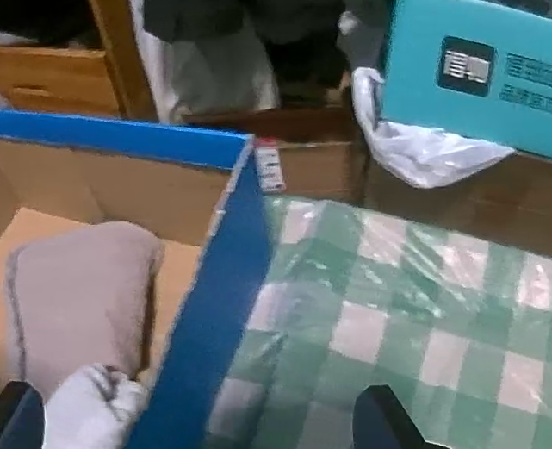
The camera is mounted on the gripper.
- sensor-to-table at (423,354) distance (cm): 31.1
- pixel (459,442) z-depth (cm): 28.2
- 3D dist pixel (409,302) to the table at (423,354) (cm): 3.5
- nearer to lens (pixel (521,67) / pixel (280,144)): pixel (521,67)
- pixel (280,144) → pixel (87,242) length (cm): 47.9
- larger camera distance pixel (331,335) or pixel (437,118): pixel (437,118)
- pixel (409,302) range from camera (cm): 32.9
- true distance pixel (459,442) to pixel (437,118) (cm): 31.4
